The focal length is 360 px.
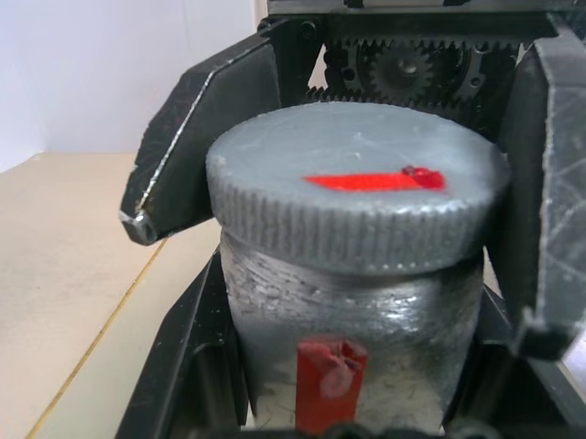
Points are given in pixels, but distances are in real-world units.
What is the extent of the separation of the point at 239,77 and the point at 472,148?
4.6 centimetres

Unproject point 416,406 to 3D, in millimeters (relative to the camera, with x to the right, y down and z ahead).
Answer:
(21, 31, 60)

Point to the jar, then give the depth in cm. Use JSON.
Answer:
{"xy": [352, 329], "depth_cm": 5.4}

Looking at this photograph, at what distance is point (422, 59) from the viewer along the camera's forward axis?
0.094m

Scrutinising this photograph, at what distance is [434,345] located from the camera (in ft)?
0.183

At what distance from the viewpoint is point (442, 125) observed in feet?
0.211

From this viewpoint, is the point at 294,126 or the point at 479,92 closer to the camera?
the point at 294,126

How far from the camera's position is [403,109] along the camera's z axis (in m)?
0.070

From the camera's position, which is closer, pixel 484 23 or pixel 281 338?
pixel 281 338

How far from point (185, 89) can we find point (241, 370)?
0.051 meters

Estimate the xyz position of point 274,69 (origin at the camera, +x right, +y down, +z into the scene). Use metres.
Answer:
(-0.005, -0.038, 0.091)

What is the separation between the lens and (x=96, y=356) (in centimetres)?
28.4

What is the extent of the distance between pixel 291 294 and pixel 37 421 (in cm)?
28.0

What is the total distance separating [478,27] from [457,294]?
0.217 ft

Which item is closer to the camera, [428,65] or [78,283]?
[428,65]

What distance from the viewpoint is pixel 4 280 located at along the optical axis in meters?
0.370

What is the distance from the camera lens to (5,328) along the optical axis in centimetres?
31.4

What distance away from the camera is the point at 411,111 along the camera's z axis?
7.0 centimetres
